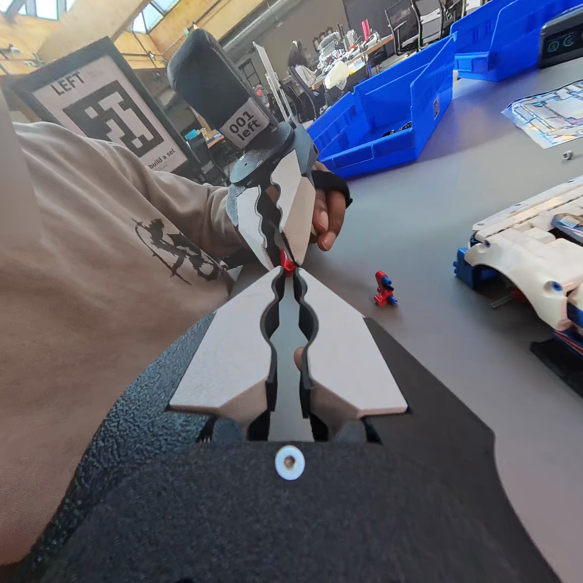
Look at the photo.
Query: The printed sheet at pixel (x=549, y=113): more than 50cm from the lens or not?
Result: No.
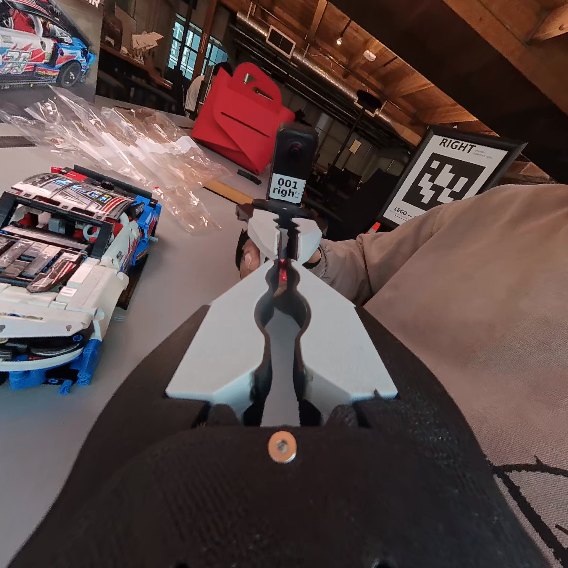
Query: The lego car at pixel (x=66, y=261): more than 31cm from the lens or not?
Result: No.
